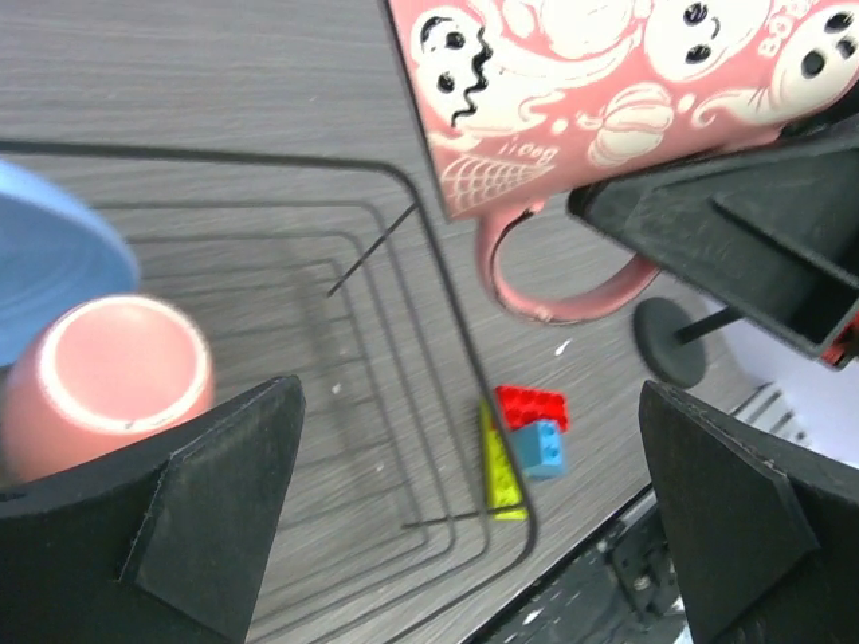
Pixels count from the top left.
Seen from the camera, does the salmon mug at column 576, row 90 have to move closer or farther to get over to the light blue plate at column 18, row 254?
Farther.
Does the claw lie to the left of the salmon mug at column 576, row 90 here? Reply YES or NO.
YES.
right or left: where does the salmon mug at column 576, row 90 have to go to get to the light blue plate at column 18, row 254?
Left.
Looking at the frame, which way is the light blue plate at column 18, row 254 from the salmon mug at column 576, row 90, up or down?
Down.
